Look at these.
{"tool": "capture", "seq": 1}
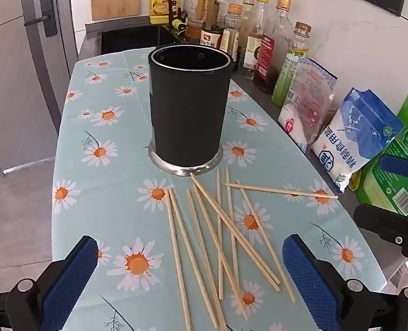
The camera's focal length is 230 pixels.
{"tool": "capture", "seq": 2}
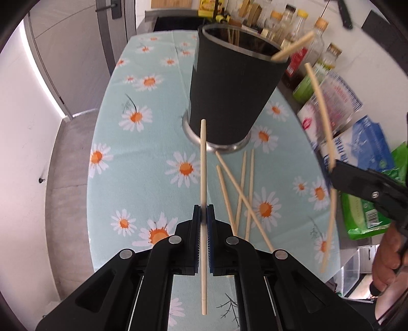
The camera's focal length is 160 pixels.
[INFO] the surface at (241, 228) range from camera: 205 millimetres
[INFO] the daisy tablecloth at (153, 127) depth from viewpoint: 246 millimetres
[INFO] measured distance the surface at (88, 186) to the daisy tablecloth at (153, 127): 143 millimetres
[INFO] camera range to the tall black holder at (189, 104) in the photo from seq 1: 261 millimetres
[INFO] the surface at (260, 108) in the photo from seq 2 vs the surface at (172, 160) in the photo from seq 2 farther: the surface at (172, 160) in the photo from seq 2
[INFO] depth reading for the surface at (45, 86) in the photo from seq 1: 1065 millimetres
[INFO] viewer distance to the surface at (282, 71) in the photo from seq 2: 124 millimetres
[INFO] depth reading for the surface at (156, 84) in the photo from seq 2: 291 millimetres
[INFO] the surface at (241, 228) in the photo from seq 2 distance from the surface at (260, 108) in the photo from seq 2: 163 millimetres
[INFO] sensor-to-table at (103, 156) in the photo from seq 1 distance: 352 millimetres
